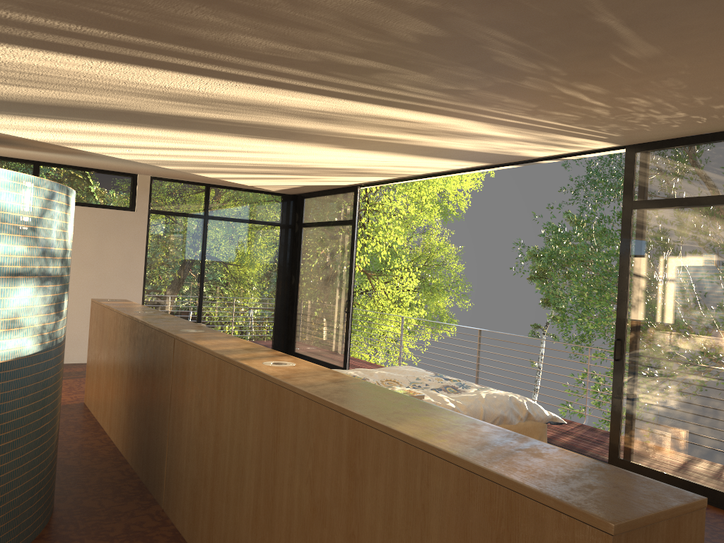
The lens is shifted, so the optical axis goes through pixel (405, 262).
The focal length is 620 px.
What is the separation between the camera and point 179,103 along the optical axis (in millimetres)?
2112

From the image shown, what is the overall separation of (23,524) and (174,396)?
0.87 meters

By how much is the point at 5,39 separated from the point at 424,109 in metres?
1.54

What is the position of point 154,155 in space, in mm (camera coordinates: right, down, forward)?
(-1423, -602, 3541)

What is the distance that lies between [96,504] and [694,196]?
4227 mm

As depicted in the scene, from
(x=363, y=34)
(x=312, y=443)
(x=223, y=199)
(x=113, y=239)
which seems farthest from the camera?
(x=223, y=199)

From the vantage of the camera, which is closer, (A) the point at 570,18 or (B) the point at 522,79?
(A) the point at 570,18

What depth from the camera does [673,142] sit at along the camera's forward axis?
4476 mm

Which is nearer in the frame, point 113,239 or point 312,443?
point 312,443

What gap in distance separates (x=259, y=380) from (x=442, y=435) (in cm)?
105

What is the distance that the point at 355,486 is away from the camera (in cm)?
184

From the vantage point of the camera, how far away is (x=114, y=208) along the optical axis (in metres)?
8.16

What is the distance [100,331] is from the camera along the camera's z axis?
535 centimetres

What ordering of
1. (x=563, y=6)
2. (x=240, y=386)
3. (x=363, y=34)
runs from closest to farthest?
(x=563, y=6)
(x=363, y=34)
(x=240, y=386)

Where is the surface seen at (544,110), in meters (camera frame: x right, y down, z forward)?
(0.62, -0.68, 2.79)

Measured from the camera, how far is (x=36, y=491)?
9.86 feet

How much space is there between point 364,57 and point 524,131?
1995 mm

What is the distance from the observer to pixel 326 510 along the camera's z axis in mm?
1968

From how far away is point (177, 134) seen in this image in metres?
2.80

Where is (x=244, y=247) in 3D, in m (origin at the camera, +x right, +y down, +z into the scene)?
(-2.38, -0.21, 9.20)

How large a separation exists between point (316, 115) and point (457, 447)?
1517 millimetres

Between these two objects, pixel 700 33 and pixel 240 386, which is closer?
pixel 700 33

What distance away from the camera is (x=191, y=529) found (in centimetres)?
304
